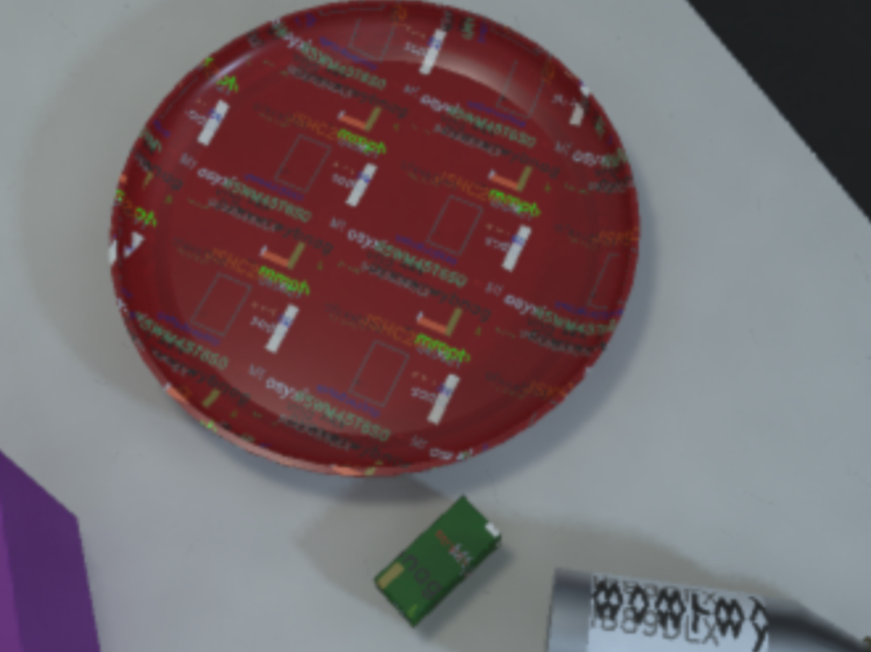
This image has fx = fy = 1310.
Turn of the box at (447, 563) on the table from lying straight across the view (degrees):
43
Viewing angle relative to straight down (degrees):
22
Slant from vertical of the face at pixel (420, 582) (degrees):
89
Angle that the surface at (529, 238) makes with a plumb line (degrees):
90
